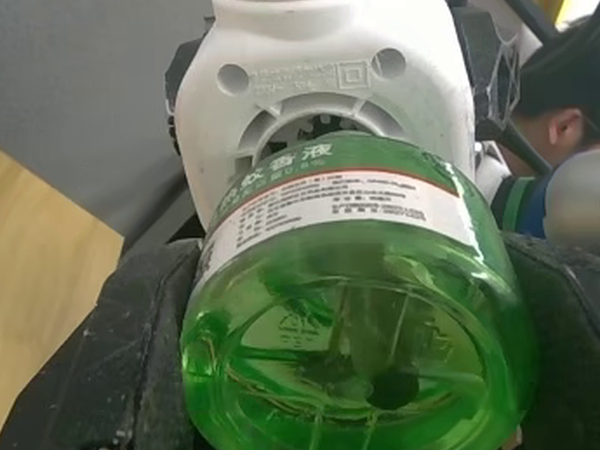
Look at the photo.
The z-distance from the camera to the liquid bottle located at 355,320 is 0.079 metres.
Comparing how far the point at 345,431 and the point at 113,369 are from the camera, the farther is the point at 345,431.
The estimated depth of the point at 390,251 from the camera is 0.080 metres.
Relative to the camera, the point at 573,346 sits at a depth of 0.072 metres.
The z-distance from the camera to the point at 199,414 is 0.084 metres.
